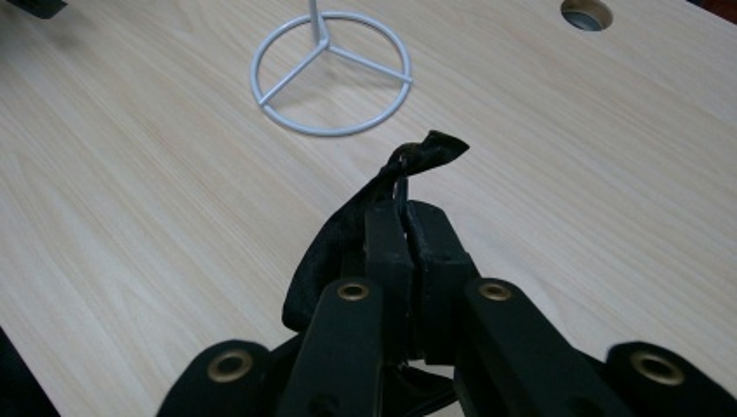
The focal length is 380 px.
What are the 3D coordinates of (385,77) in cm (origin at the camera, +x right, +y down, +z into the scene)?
(1.6, -11.4, 32.5)

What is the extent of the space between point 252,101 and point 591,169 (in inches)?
10.88

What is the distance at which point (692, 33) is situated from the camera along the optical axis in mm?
354

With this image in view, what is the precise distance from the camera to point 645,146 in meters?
0.30

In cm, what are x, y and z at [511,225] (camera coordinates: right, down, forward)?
(10.4, 1.1, 27.1)

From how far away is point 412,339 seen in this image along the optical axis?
0.277ft

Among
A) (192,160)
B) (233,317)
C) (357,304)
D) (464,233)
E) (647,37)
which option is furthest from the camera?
(647,37)

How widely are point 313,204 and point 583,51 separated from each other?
11.18 inches

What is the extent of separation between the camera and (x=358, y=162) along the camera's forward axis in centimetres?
29.0

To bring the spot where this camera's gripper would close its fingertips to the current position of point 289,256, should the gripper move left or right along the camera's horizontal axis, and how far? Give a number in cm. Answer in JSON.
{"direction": "left", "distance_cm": 6.2}

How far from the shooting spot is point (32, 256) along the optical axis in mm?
254

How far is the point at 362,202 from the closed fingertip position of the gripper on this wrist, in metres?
0.03

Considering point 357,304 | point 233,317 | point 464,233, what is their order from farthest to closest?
1. point 464,233
2. point 233,317
3. point 357,304

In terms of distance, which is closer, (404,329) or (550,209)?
(404,329)

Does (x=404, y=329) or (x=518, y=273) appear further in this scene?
(x=518, y=273)

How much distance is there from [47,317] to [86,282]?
2.8cm

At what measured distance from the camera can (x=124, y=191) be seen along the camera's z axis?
27.5 centimetres

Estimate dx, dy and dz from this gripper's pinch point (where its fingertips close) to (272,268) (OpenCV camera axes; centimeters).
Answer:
(-7.3, 3.1, 14.1)

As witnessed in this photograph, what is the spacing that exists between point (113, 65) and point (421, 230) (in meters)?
0.35

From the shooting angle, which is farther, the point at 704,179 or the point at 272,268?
the point at 704,179

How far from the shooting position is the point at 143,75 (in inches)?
12.67

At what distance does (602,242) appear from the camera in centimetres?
26.8

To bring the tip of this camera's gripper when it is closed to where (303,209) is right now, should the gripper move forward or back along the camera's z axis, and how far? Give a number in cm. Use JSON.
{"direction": "forward", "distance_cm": 16.0}

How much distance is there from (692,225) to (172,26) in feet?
1.51

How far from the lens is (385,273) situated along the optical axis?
0.259ft

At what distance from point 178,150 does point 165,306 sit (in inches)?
4.74

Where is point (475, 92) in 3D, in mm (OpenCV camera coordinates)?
(92, -99, 321)
